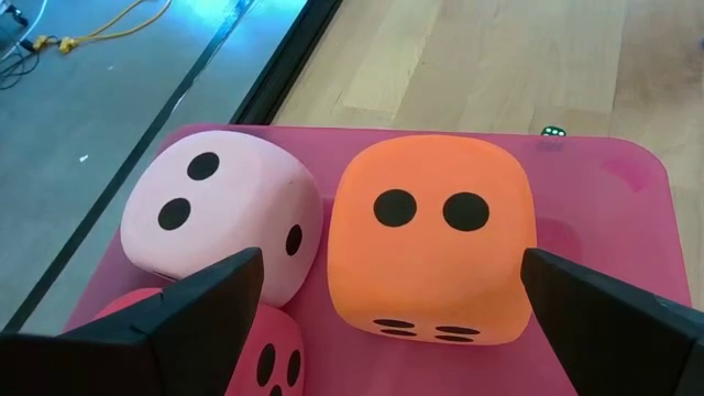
**Question:** To have a horizontal scan of the image reach the orange die at 431,252 before the pink die at 215,212, should it begin at the right or left edge?
A. right B. left
**Answer:** A

**Question:** From the viewpoint of someone looking back toward the camera, is the orange die at 431,252 left of the pink die at 215,212?
A. yes B. no
**Answer:** A

**Question:** Trimming the picture strip by strip from its bottom, does the orange die at 431,252 survive longer than the red die at 265,351?
A. yes B. no
**Answer:** A

